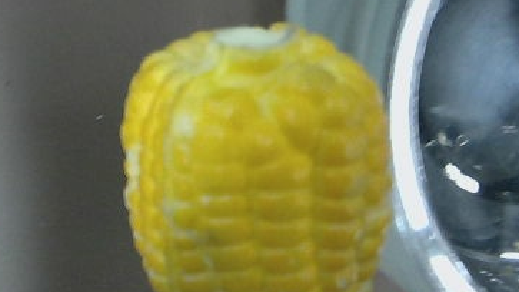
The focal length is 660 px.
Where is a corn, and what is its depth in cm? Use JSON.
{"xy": [253, 126], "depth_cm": 11.2}
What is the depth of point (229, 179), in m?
0.11
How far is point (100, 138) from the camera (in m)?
0.37
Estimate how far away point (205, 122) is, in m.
0.11
